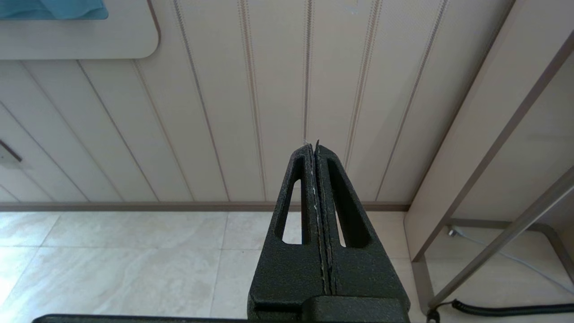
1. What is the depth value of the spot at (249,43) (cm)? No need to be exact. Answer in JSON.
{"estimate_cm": 60}
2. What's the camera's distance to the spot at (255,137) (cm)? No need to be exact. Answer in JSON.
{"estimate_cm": 78}
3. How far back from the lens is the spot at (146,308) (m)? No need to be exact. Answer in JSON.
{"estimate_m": 0.80}
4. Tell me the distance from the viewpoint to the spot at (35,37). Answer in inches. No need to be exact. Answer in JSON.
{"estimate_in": 22}
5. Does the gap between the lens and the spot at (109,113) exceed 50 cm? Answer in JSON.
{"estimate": true}
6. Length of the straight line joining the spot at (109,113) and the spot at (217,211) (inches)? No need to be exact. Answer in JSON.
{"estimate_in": 18}
